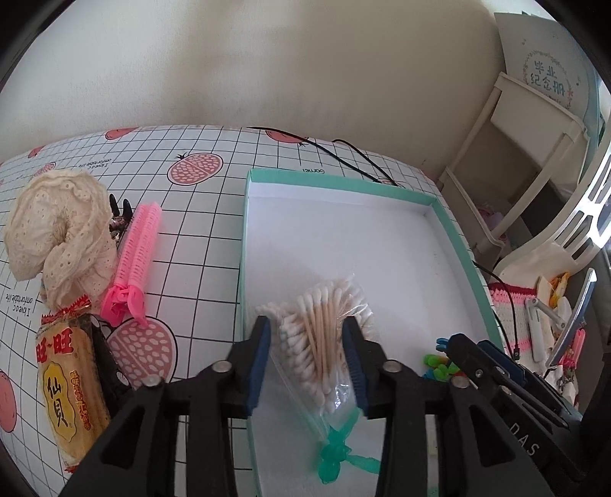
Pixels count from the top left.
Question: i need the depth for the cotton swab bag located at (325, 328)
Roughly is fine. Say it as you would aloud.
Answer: one hundred twenty-nine millimetres

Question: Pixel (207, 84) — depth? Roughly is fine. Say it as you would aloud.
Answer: two hundred ninety-three millimetres

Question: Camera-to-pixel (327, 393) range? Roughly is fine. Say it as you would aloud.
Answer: one hundred four millimetres

